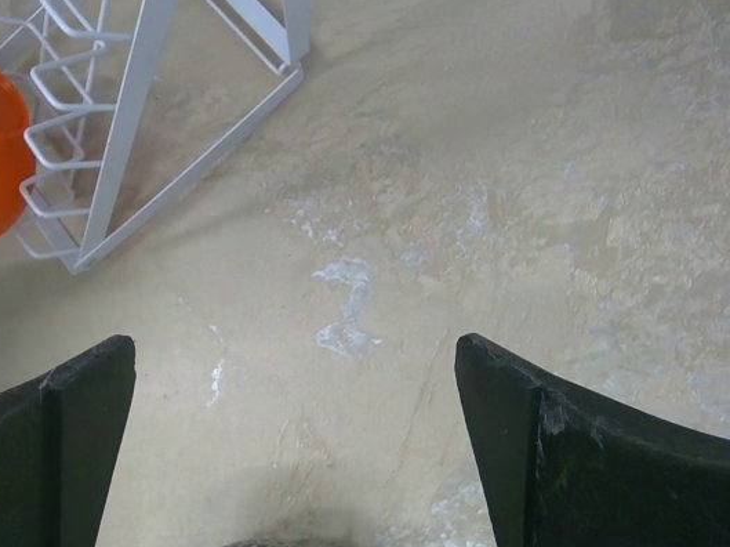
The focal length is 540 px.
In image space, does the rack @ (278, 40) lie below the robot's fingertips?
No.
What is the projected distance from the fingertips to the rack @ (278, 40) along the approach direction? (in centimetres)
24.8 cm.
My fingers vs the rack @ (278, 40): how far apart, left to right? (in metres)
Something like 0.011 m to the left.
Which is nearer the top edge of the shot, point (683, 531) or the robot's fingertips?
The robot's fingertips are nearer the top of the shot than point (683, 531).
